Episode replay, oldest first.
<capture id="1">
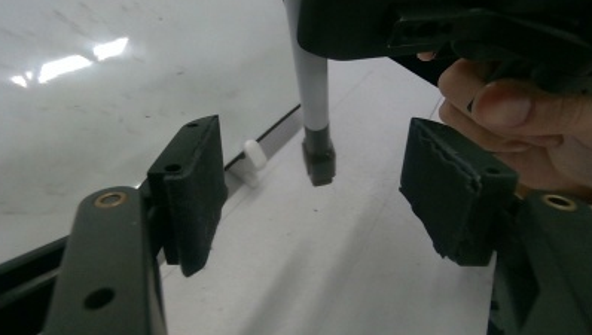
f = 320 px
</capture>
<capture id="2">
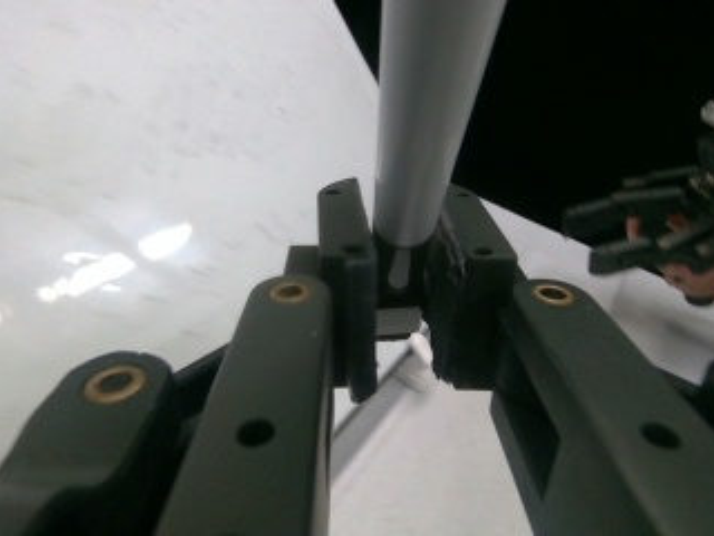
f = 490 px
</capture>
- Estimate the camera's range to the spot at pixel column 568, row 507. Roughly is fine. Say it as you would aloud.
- sixty-one millimetres
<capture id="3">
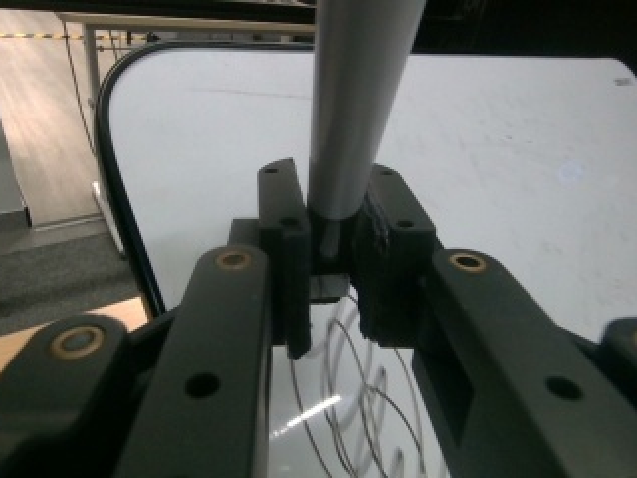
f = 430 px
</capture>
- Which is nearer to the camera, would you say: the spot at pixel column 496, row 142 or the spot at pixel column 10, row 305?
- the spot at pixel column 496, row 142
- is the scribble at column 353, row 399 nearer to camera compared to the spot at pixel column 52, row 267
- yes
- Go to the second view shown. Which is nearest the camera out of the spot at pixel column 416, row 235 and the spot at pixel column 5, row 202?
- the spot at pixel column 416, row 235
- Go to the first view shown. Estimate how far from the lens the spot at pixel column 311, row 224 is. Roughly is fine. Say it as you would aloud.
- two hundred forty-five millimetres
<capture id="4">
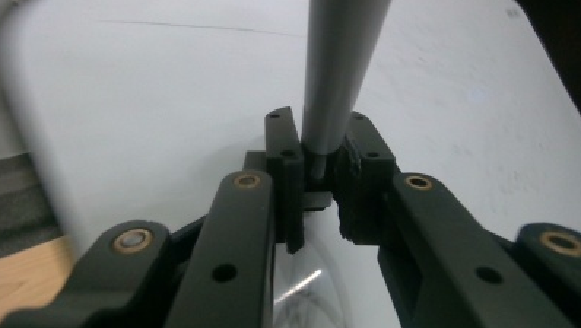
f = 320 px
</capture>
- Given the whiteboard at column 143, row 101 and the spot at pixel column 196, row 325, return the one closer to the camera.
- the spot at pixel column 196, row 325
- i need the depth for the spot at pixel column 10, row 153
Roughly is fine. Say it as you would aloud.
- one thousand one hundred thirty-eight millimetres
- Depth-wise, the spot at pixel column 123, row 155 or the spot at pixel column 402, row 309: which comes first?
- the spot at pixel column 402, row 309
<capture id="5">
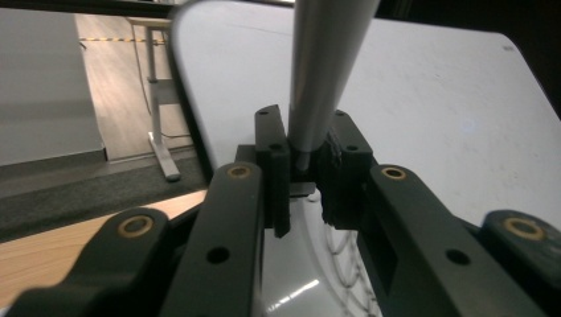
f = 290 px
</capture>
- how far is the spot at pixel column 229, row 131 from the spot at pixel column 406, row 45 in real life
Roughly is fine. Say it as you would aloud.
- one hundred sixty-three millimetres
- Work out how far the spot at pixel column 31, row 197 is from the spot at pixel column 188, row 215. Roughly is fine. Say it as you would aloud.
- one thousand three hundred eighty millimetres
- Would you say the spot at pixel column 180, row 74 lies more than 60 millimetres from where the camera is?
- yes
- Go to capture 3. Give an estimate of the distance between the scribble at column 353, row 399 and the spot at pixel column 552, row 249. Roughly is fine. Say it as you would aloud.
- one hundred thirty-eight millimetres
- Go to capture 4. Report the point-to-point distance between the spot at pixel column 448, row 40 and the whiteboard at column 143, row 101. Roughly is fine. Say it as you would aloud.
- one hundred ninety-nine millimetres
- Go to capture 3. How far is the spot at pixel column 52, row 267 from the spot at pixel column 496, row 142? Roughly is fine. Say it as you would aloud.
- one thousand two hundred ninety-six millimetres
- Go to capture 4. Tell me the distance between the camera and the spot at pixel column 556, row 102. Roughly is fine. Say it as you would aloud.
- two hundred seventy-five millimetres
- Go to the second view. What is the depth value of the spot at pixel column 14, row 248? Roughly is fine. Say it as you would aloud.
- one hundred seventy millimetres
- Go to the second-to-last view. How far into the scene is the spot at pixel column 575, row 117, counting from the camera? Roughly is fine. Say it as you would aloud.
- two hundred eighty-six millimetres
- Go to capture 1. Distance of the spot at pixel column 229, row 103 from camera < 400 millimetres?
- yes
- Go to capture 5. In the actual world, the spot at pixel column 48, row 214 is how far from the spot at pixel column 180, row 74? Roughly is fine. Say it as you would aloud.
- one thousand two hundred fifty-nine millimetres
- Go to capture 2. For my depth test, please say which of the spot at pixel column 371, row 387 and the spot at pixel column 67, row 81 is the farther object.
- the spot at pixel column 67, row 81
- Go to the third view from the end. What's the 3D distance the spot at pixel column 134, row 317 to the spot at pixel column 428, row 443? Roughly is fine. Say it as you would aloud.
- two hundred eighty-six millimetres
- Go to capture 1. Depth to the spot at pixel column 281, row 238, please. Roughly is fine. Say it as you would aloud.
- two hundred thirty millimetres
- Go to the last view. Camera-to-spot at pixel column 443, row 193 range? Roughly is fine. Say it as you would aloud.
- one hundred seventy millimetres
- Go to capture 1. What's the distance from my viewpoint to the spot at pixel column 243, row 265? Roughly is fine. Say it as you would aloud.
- two hundred eight millimetres
